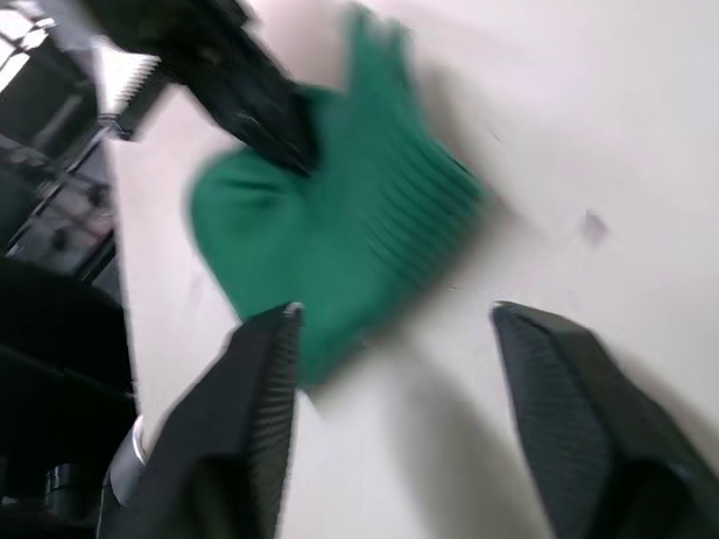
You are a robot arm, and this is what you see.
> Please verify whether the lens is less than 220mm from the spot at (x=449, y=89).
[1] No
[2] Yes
2
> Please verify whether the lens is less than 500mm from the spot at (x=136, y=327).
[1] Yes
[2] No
1
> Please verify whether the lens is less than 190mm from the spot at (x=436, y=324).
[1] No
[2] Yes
2
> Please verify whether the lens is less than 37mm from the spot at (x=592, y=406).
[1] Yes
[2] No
2
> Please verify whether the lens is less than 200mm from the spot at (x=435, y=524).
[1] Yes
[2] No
1
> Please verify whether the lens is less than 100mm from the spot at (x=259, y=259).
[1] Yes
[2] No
2
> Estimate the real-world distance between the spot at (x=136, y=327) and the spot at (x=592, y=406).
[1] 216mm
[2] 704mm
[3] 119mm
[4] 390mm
1
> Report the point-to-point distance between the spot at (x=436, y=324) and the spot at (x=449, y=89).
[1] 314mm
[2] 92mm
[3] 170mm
2
